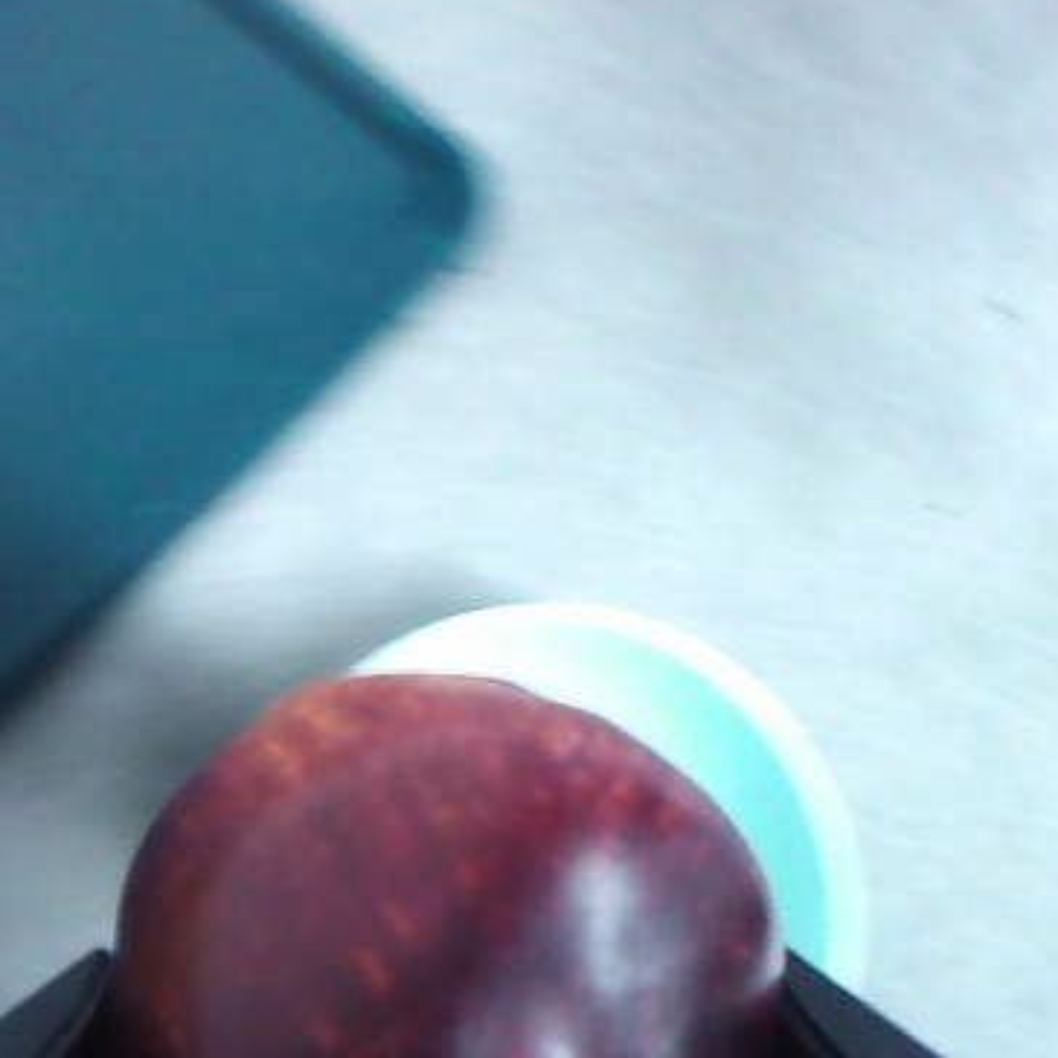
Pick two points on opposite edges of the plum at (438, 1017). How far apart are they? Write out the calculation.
Physical span ≈ 5.2 cm
Edges: (111, 1017), (774, 1017)
Span in pixels = 774 - 111 = 663 px
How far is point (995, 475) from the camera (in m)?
0.380
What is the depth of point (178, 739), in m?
0.311
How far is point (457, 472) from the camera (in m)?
0.348
